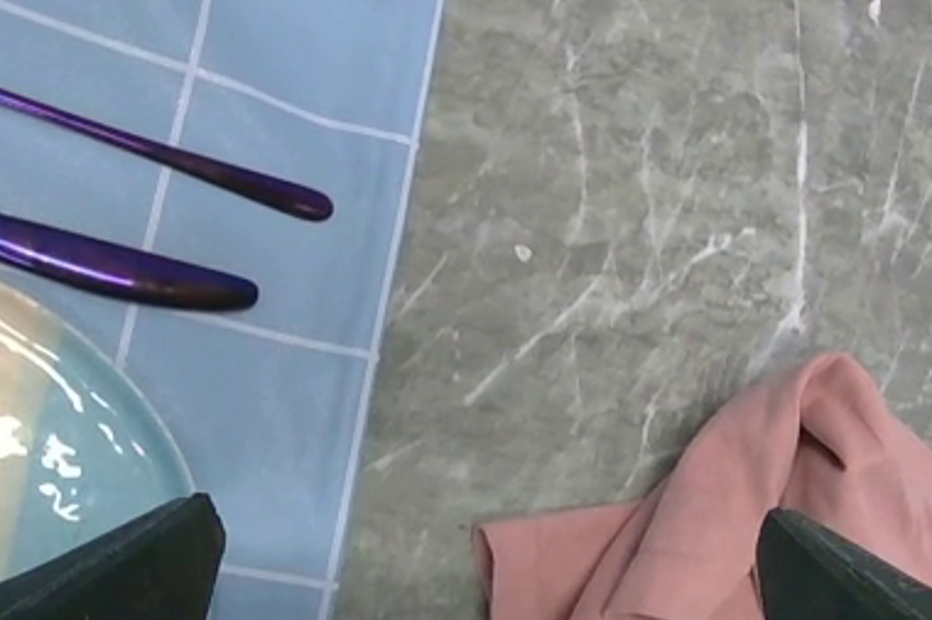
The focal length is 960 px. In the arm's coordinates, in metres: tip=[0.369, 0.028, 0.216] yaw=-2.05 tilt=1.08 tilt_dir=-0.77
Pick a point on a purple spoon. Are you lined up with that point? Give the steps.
Purple spoon: pixel (62, 123)
Going straight down, the gripper lands at: (229, 530)
Gap right in the picture ~ -0.061 m
Gap up in the picture ~ 0.130 m
Picture right, in the arm's axes = (cos(yaw), sin(yaw)) = (cos(-2.05), sin(-2.05)) = (-0.461, -0.887)
Picture up, in the arm's axes = (-sin(yaw), cos(yaw)) = (0.887, -0.461)
Move = gap right * picture right + gap up * picture up = -0.061 * (-0.461, -0.887) + 0.130 * (0.887, -0.461) = (0.143, -0.006) m
New position = tip + move = (0.369, 0.028) + (0.143, -0.006) = (0.512, 0.022) m
Length of the move = sqrt(0.143**2 + (-0.006)**2) = 0.143 m
Lined up (within 0.02 m)? 0.143 >= 0.02, so no
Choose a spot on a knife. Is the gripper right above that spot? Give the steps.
Knife: pixel (38, 248)
Going straight down, the gripper lands at: (229, 530)
Gap right in the picture ~ -0.064 m
Gap up in the picture ~ 0.087 m
Picture right, in the arm's axes = (cos(yaw), sin(yaw)) = (cos(-2.05), sin(-2.05)) = (-0.461, -0.887)
Picture up, in the arm's axes = (-sin(yaw), cos(yaw)) = (0.887, -0.461)
Move = gap right * picture right + gap up * picture up = -0.064 * (-0.461, -0.887) + 0.087 * (0.887, -0.461) = (0.107, 0.017) m
New position = tip + move = (0.369, 0.028) + (0.107, 0.017) = (0.476, 0.045) m
Length of the move = sqrt(0.107**2 + 0.017**2) = 0.108 m
Lined up (within 0.02 m)? 0.108 >= 0.02, so no
